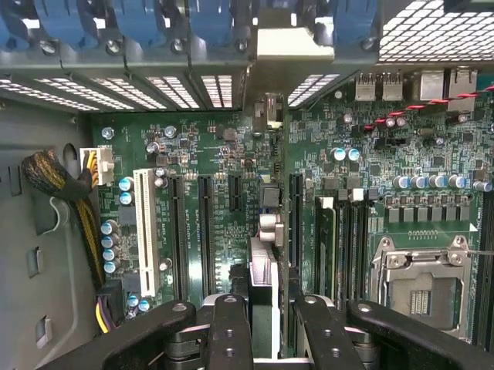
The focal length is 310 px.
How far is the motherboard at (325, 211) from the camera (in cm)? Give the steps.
True span: about 27.3 cm
Edge pixels: (99, 203), (482, 218)
Span in the image = sqrt((482 - 99)^2 + (218 - 203)^2) = 383 px
Distance = focal length * true span / span in the image = 310 * 27.3 / 383 = 22.1 cm
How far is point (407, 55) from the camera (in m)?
0.159
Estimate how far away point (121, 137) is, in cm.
20.3
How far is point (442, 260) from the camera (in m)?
0.220
